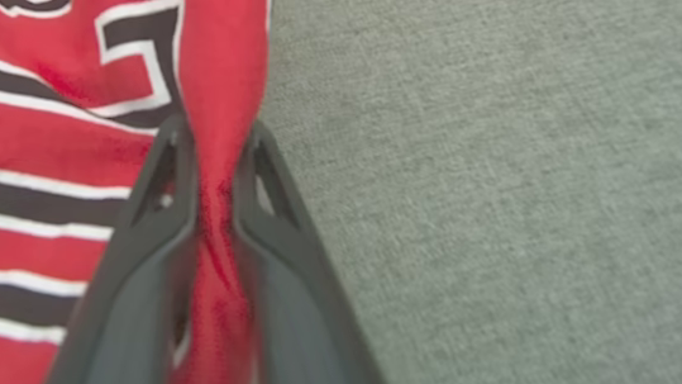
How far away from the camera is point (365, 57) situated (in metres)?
0.160

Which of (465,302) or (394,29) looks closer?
(465,302)

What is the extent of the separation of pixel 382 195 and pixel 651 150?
0.061 meters

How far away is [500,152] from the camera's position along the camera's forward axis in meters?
0.153

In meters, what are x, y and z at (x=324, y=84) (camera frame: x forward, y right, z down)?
(0.155, -0.004, -0.026)

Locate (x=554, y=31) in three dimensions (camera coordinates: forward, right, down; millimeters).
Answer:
(169, 53, -41)

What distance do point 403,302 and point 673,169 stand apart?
0.224 feet

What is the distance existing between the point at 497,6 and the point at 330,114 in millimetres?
56

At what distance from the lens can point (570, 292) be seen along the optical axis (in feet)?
0.464

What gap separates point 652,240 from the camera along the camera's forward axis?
148 mm

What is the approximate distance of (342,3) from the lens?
0.547 feet

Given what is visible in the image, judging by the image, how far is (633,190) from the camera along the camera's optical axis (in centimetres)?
15.2

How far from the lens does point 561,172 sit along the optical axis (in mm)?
152

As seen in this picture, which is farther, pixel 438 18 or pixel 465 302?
pixel 438 18

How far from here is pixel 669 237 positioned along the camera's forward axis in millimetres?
149

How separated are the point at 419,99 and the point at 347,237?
40 millimetres

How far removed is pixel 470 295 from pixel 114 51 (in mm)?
85

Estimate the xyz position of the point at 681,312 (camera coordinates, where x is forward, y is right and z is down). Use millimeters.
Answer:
(142, 64, 22)

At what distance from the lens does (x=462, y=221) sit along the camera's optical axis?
0.145m

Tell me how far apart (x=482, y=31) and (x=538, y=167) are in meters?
0.039
